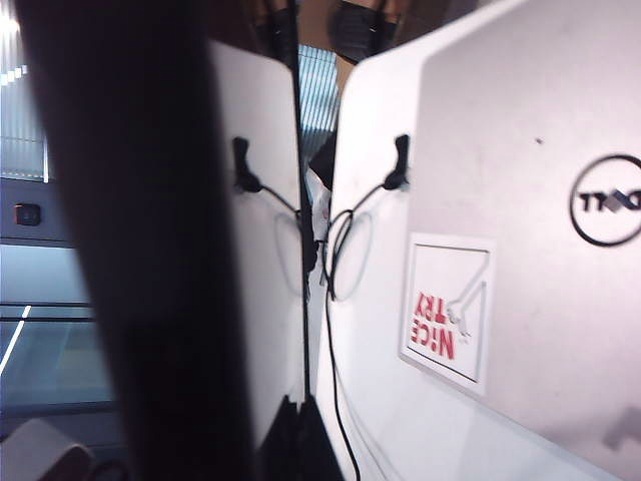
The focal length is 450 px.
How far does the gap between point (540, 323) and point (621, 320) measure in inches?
1.65

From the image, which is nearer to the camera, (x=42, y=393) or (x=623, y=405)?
(x=623, y=405)

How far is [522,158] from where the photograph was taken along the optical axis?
242mm

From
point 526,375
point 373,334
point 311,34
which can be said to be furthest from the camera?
point 311,34

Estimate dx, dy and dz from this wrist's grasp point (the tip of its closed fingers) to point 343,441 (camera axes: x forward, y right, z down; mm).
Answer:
(369, 26, 168)

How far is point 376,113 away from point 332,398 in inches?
12.05

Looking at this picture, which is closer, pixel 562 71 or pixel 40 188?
pixel 562 71

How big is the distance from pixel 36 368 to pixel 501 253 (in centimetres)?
333.1

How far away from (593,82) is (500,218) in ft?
0.263

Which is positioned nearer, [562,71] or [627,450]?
[627,450]

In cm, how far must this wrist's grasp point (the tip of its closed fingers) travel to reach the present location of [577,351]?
16.4

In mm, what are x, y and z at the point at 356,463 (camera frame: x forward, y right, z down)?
(438, 28, 215)

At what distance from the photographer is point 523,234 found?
238 mm

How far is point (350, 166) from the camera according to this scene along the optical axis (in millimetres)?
506

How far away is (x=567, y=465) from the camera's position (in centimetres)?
22.2

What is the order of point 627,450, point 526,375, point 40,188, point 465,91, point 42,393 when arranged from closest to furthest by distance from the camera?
point 627,450 < point 526,375 < point 465,91 < point 40,188 < point 42,393

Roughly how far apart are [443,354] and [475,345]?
1.26 inches

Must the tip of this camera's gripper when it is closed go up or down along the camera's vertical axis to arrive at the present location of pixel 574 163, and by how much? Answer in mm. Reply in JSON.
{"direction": "up", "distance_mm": 72}

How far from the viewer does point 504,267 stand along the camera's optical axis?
0.250m

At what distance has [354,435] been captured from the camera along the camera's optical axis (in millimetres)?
448

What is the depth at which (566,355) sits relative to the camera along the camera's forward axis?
21.0 centimetres

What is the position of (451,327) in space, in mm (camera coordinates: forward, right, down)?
(289, 79, 56)

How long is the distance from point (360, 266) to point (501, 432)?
22.4 cm

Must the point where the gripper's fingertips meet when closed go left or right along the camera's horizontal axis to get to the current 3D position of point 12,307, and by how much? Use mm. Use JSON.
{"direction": "left", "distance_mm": 2004}

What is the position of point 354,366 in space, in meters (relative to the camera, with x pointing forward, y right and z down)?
(0.459, 0.028, 0.128)

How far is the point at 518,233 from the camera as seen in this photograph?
24.2 centimetres

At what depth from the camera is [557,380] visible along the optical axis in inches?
8.41
